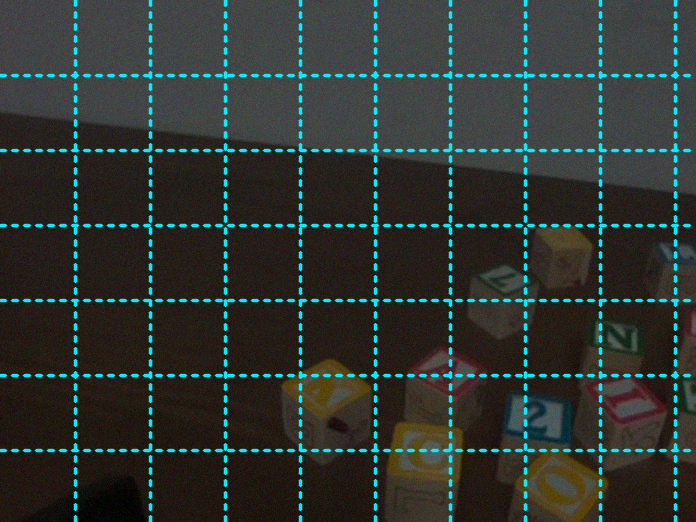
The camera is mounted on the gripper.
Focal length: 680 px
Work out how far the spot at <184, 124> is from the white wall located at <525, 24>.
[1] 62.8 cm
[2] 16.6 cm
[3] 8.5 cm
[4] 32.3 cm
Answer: [4]
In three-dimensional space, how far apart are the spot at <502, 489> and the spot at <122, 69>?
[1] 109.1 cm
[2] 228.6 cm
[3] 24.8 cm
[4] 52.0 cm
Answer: [4]
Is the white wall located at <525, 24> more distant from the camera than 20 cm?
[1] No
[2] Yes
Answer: [2]
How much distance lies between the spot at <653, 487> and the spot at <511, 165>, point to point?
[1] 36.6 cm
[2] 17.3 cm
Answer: [1]
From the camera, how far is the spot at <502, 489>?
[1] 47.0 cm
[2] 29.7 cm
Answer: [2]
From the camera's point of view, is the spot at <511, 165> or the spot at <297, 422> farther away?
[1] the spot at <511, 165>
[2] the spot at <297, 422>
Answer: [1]
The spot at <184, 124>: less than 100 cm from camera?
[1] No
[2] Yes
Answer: [2]
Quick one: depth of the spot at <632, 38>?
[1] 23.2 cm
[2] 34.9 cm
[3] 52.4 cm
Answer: [3]
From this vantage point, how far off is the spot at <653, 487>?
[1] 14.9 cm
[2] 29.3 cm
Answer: [2]
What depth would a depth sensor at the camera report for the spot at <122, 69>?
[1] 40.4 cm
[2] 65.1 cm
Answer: [2]
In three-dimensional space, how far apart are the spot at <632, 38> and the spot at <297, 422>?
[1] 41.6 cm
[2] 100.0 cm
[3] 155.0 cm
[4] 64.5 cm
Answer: [1]
